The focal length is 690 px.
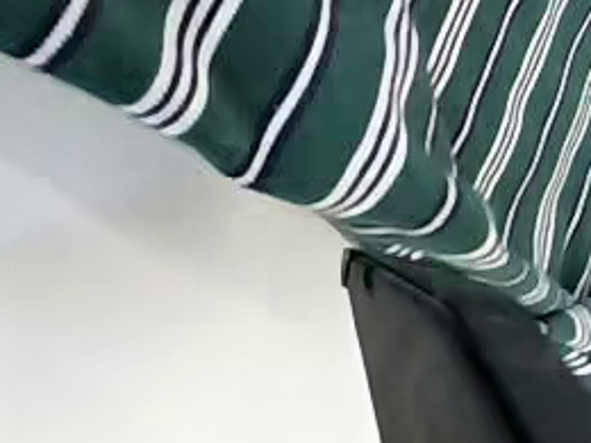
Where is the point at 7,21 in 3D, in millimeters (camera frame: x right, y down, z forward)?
(-32, -22, 72)

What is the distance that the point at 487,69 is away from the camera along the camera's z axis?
0.621ft

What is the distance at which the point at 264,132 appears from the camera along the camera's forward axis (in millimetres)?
96

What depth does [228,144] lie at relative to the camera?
0.309 ft

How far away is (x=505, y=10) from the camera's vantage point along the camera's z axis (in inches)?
7.46

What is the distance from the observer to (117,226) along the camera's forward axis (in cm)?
11.8

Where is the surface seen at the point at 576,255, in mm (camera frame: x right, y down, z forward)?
(101, 12, 273)

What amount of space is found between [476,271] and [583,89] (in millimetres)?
110

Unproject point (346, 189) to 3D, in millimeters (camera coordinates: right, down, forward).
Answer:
(8, -5, 111)

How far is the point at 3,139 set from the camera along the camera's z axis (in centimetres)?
10.1

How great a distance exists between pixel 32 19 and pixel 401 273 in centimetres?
5.2

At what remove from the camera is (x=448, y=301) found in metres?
0.077

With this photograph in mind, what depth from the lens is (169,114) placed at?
0.087 m

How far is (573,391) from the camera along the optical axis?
0.227 ft
